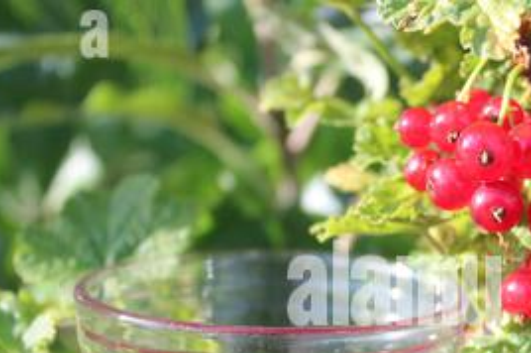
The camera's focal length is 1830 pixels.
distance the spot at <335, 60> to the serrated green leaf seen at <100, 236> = 2.6 inches.
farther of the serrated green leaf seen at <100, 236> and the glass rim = The serrated green leaf.
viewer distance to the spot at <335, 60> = 16.0 inches.
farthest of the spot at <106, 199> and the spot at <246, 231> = The spot at <246, 231>.
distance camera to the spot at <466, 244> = 12.7 inches.
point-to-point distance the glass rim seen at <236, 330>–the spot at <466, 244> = 1.9 inches.
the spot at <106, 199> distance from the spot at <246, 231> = 2.7 inches.
